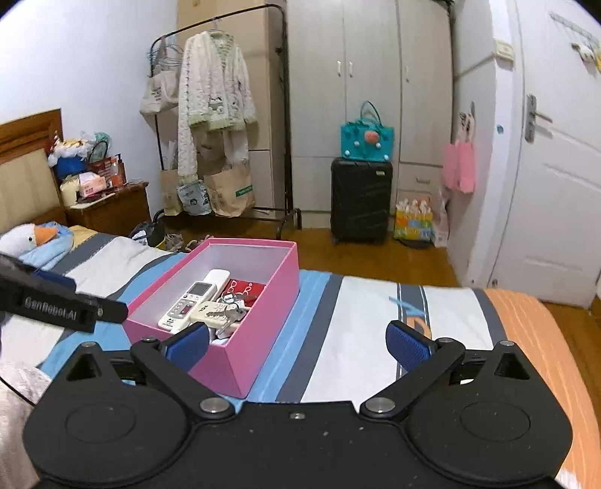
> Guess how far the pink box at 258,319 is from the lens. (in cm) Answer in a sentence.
The pink box at 258,319 lies at roughly 37.5 cm from the camera.
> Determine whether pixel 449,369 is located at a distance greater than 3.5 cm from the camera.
yes
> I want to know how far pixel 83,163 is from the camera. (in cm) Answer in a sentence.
From the lens, pixel 83,163 is about 102.7 cm away.
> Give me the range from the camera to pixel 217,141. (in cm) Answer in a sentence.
In this image, the depth of pixel 217,141 is roughly 174.6 cm.
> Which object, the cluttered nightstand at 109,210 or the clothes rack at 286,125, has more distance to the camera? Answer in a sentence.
Of the cluttered nightstand at 109,210 and the clothes rack at 286,125, the one farther from the camera is the clothes rack.
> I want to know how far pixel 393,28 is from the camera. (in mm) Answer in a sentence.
Pixel 393,28 sits 1194 mm from the camera.
